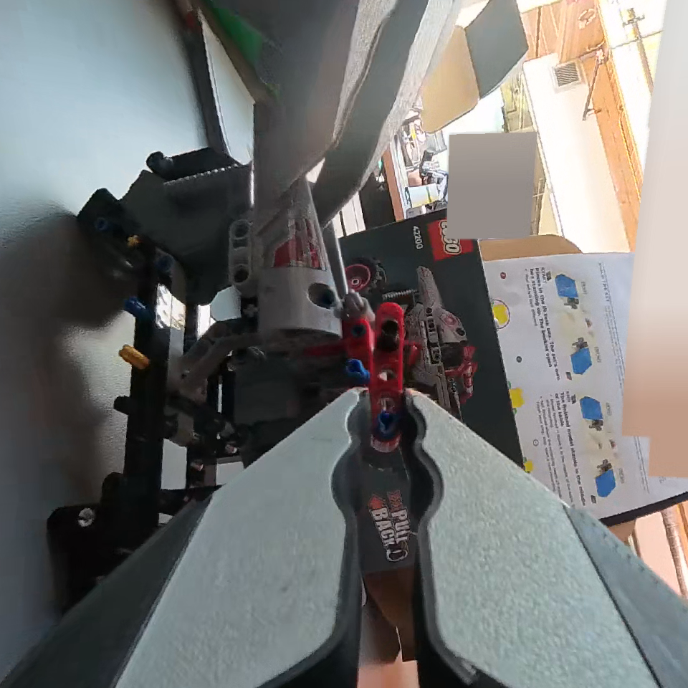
**Question:** Point [208, 433] is how far from point [125, 481]?
Options: 0.04 metres | 0.02 metres
**Answer:** 0.04 metres

**Question:** Point [188, 84] is how far from point [206, 513]?
Options: 0.32 metres | 0.09 metres | 0.05 metres | 0.17 metres
**Answer:** 0.32 metres

**Question:** Point [201, 312] is how far from point [0, 335]?
Options: 0.13 metres | 0.08 metres
**Answer:** 0.13 metres

**Question:** I want to know how far point [0, 335] is from the camera.
Options: 0.10 metres | 0.17 metres
**Answer:** 0.17 metres

**Question:** Compute the depth of point [233, 120] in camera coordinates.
Options: 0.77 metres | 0.41 metres | 1.44 metres
**Answer:** 0.41 metres

**Question:** I need the depth offset of point [201, 312] relative to point [125, 481], please.
Options: 0.48 metres | 0.13 metres | 0.25 metres | 0.07 metres
**Answer:** 0.13 metres

**Question:** Quick one: point [188, 84] nearer the lens than point [206, 513]?
Options: Yes | No
**Answer:** No

**Question:** From where this photo was taken, how far away is point [208, 433]?
Options: 0.19 metres | 0.39 metres | 0.10 metres
**Answer:** 0.19 metres

